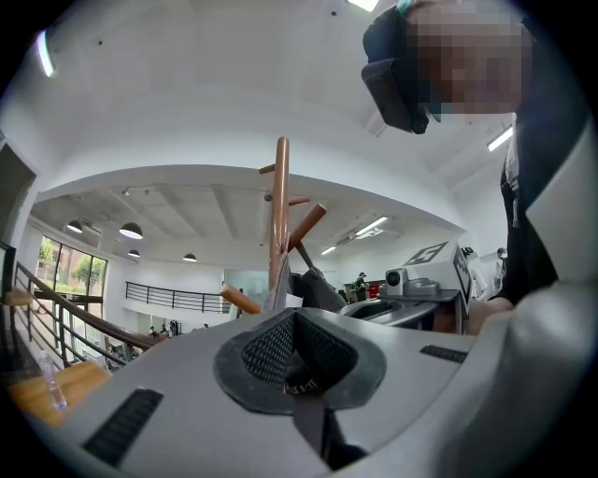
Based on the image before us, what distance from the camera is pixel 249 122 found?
1.131 m

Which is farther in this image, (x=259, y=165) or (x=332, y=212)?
(x=332, y=212)

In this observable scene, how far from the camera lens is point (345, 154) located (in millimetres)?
1337

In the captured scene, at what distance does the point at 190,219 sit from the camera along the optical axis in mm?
3883

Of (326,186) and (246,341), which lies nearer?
(246,341)

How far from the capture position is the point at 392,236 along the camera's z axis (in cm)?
450.9

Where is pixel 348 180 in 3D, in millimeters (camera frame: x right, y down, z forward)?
(453, -542, 1184)

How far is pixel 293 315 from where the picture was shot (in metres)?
0.097

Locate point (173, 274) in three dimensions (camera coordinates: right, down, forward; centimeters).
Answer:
(-535.7, 145.9, 481.3)

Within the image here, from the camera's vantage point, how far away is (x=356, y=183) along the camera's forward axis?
3.966 ft

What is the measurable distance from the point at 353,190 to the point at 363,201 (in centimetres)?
21.3

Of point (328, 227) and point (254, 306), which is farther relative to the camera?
point (328, 227)

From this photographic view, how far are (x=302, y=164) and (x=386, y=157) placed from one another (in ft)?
4.596

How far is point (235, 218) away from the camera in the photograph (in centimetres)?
398.0

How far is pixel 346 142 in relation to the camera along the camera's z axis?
1427 mm

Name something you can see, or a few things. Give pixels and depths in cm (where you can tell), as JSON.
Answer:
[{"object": "water bottle", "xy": [51, 378]}, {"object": "wooden coat stand", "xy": [278, 216], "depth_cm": 23.1}, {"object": "railing", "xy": [65, 313]}]

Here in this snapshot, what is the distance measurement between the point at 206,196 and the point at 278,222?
12.475 ft

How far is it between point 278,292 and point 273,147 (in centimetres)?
129.1
